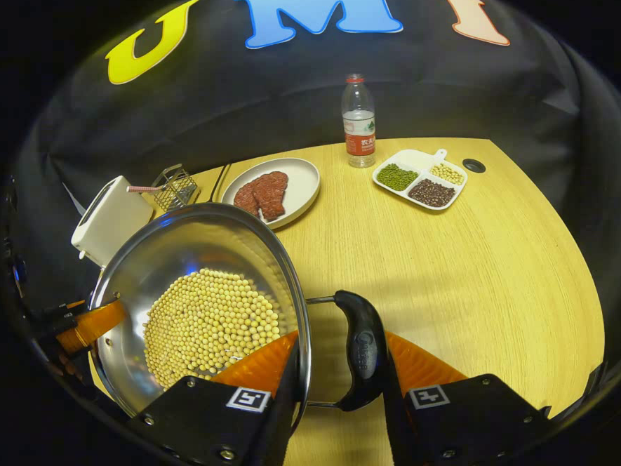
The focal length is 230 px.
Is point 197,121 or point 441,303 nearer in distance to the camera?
point 441,303

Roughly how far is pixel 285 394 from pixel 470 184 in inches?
17.85

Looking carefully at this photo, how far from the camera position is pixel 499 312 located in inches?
7.48

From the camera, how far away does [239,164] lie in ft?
1.923

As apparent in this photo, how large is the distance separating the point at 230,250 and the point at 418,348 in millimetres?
193

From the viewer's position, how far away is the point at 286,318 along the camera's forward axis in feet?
0.565

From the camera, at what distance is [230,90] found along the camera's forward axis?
1.296 feet

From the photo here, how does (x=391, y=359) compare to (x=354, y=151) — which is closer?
(x=391, y=359)

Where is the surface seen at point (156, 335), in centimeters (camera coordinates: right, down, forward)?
(-18.5, 13.1, 19.0)

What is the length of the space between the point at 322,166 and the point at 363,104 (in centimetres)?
18.9

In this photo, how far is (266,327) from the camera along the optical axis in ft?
0.594

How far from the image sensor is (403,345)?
10.3 cm

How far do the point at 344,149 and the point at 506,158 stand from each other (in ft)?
1.386

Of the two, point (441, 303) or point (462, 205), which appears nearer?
point (441, 303)

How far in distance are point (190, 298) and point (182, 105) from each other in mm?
511

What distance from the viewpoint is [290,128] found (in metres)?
0.514

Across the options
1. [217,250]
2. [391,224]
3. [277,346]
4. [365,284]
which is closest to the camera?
[277,346]

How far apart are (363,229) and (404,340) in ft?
0.812

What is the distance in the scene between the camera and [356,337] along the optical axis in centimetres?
10.5

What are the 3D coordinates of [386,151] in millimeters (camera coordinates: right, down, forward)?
(170, -215, 469)

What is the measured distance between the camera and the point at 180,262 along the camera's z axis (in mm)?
235

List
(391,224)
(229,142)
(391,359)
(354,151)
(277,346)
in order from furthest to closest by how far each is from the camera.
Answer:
(229,142), (354,151), (391,224), (277,346), (391,359)

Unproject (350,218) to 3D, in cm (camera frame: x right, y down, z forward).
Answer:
(6.5, -2.7, 36.3)
